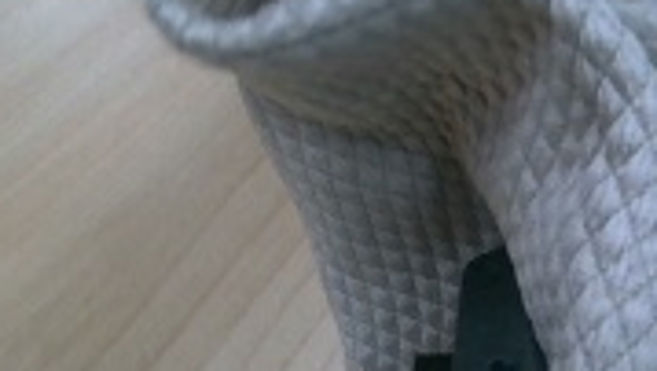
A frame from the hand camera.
[INFO] depth reading for the spot at 60,196 (inches): 8.7
[INFO] depth reading for the beige waffle-textured cloth at 534,174 (inches): 3.3
[INFO] depth reading for the spot at 302,288 (inches): 7.7
[INFO] depth reading for the spot at 427,236 (inches): 4.0
[INFO] depth reading for the spot at 236,134 (inches): 9.0
